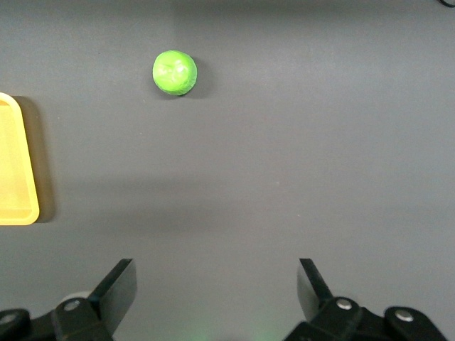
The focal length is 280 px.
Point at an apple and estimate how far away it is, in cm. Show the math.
Location: (174, 73)
Edge pixels: (152, 73), (197, 73)
Size in the image = 197 - 152 = 45 px
Actual size ≈ 7.9 cm
Distance from the camera = focal length * actual size / size in the image = 280 * 7.9 / 45 = 49.2 cm
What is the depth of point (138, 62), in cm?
50.8
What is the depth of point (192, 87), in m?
0.50
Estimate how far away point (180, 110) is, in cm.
52.9
